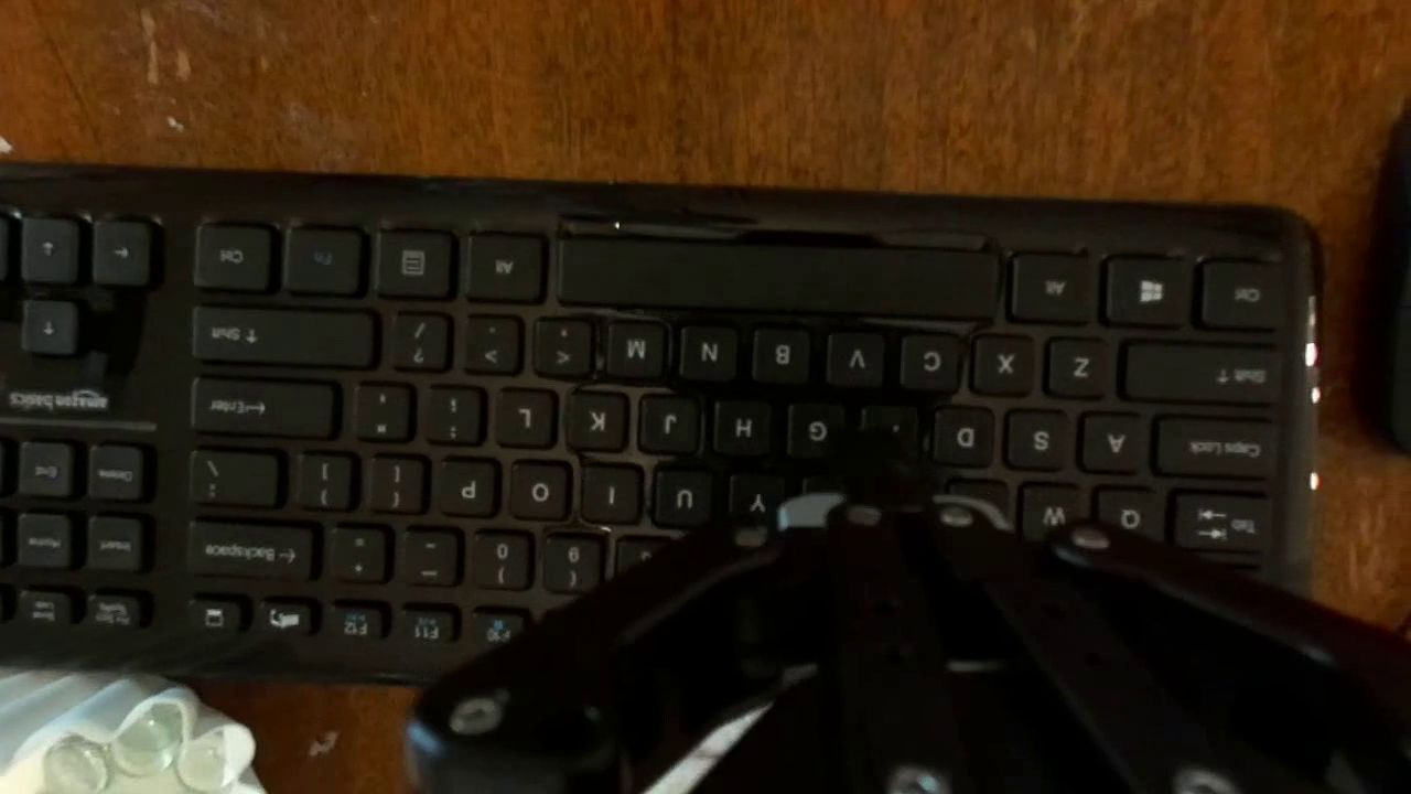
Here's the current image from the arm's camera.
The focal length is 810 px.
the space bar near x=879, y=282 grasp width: 0.6 in
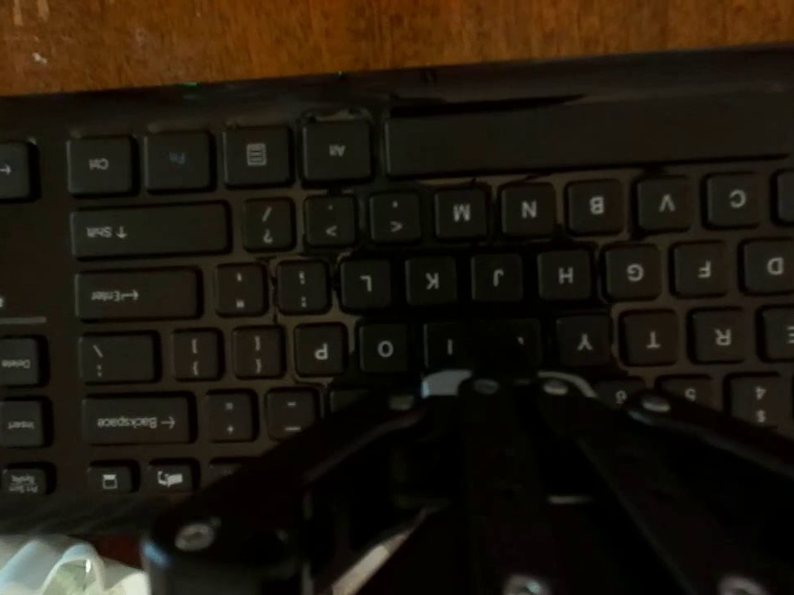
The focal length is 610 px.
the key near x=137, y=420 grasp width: 0.6 in
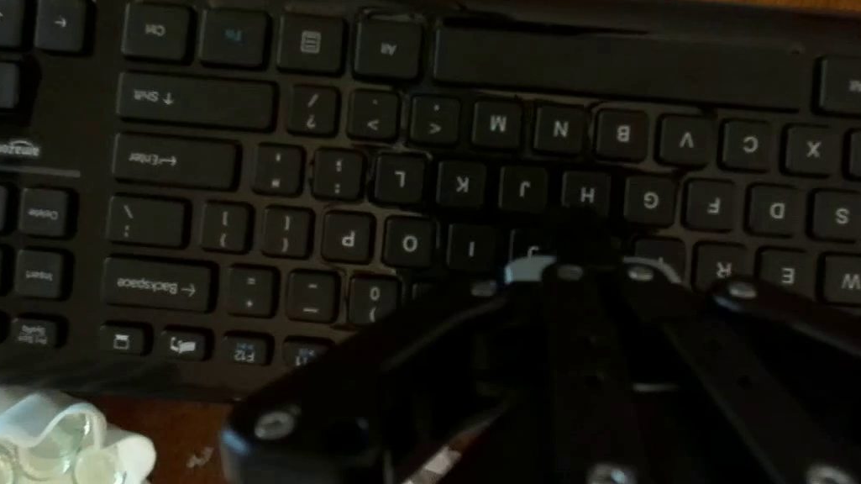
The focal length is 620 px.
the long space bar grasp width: 0.7 in
